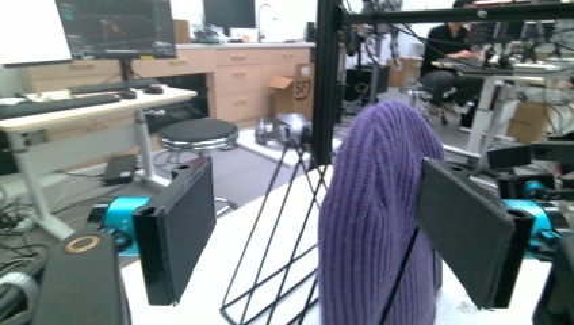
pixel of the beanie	379,217
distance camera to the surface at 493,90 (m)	2.18
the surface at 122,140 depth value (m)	1.72
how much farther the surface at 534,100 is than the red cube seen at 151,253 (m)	no red cube visible
